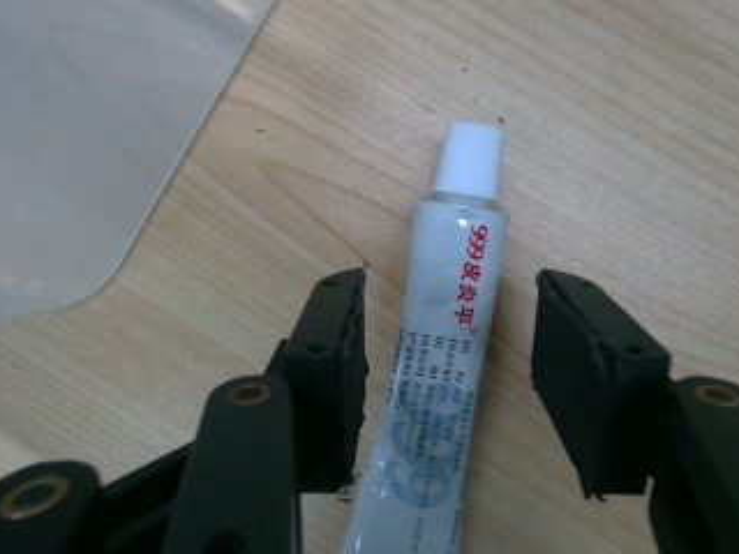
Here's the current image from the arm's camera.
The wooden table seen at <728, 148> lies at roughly 118 mm from the camera.
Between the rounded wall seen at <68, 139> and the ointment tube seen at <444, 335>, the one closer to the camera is the ointment tube.
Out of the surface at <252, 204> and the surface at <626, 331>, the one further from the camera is the surface at <252, 204>.
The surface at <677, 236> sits 120 mm from the camera.
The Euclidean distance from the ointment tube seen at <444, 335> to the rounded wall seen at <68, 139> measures 111 mm.
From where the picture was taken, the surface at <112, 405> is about 139 mm away.
